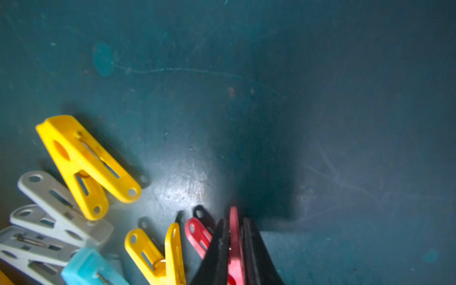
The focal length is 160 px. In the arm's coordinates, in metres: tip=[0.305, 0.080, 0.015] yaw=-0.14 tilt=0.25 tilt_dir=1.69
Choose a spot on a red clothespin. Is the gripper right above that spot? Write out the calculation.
Red clothespin: at (198, 234)
Going straight down, the gripper lands at: (238, 231)
Gap right in the image ≈ -0.025 m
Gap up in the image ≈ -0.003 m
Image right, in the arm's axes = (cos(yaw), sin(yaw)) = (cos(-0.14), sin(-0.14)) = (0.990, -0.140)
Image up, in the arm's axes = (-sin(yaw), cos(yaw)) = (0.140, 0.990)
Move = gap right × image right + gap up × image up = -0.025 × (0.990, -0.140) + (-0.003) × (0.140, 0.990) = (-0.025, 0.001) m
New position = tip + move = (0.305, 0.080) + (-0.025, 0.001) = (0.280, 0.081) m
Length of the move = √((-0.025)² + 0.001²) = 0.025 m
Lined up (within 0.02 m)? 0.025 ≥ 0.02, so no
